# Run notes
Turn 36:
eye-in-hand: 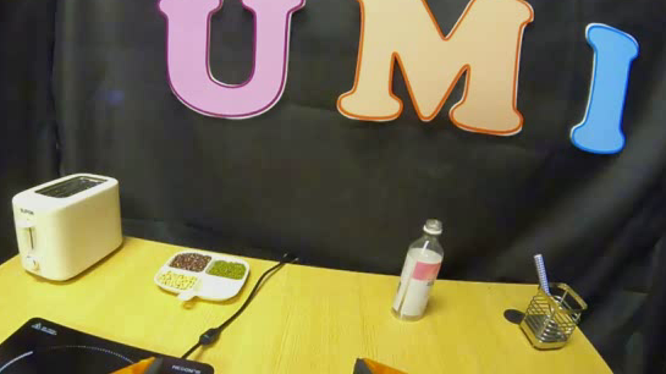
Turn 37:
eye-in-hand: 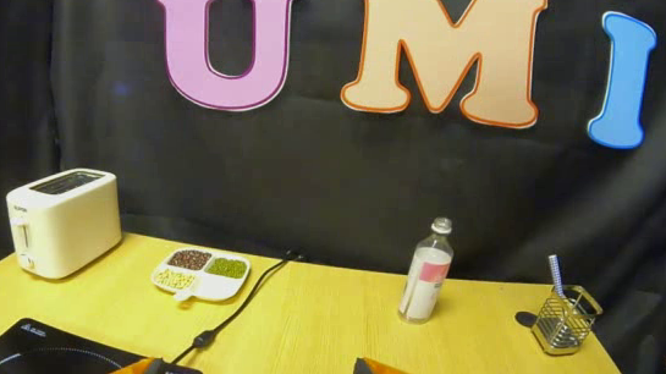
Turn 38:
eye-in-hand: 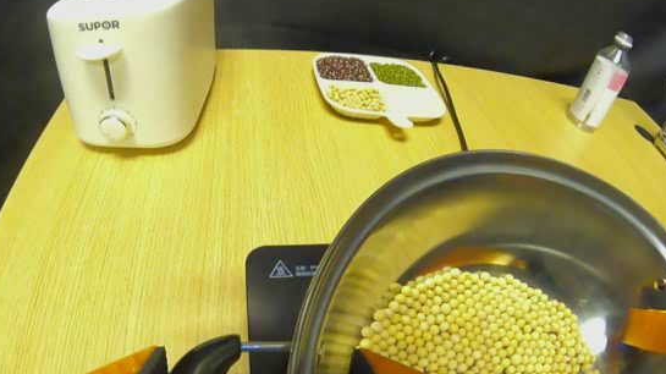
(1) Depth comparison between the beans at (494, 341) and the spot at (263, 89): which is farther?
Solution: As for the beans at (494, 341) and the spot at (263, 89), the farther away is the spot at (263, 89).
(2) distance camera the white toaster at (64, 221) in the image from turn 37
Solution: In camera coordinates, the white toaster at (64, 221) in the image from turn 37 has a depth of 51.8 centimetres.
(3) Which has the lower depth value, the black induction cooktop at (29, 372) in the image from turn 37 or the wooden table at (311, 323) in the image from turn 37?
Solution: Looking at the black induction cooktop at (29, 372) in the image from turn 37 and the wooden table at (311, 323) in the image from turn 37, what sits nearer the lens is the black induction cooktop.
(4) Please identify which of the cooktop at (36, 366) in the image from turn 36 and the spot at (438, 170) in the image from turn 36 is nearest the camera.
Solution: Between the cooktop at (36, 366) in the image from turn 36 and the spot at (438, 170) in the image from turn 36, the one that comes first in depth is the cooktop at (36, 366) in the image from turn 36.
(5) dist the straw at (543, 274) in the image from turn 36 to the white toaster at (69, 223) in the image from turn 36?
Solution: The straight-line distance between the straw at (543, 274) in the image from turn 36 and the white toaster at (69, 223) in the image from turn 36 is 79.3 centimetres.
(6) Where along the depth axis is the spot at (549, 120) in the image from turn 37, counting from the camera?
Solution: The spot at (549, 120) in the image from turn 37 sits 60.2 centimetres from the camera.
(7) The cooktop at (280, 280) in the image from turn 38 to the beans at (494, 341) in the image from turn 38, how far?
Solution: Taking depth into account, the cooktop at (280, 280) in the image from turn 38 and the beans at (494, 341) in the image from turn 38 are 12.8 centimetres apart.
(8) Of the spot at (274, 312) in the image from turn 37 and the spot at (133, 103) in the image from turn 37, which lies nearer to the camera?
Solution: From the camera's viewpoint, the closer of the spot at (274, 312) in the image from turn 37 and the spot at (133, 103) in the image from turn 37 is the spot at (274, 312) in the image from turn 37.
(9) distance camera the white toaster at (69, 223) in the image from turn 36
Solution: The white toaster at (69, 223) in the image from turn 36 appears at a camera distance of 53.4 centimetres.
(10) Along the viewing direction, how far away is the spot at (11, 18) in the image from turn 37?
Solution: The distance from the camera to the spot at (11, 18) in the image from turn 37 comes out to 54.0 centimetres.
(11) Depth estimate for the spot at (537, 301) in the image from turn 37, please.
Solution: Measured from the camera, the spot at (537, 301) in the image from turn 37 is 64.1 centimetres away.
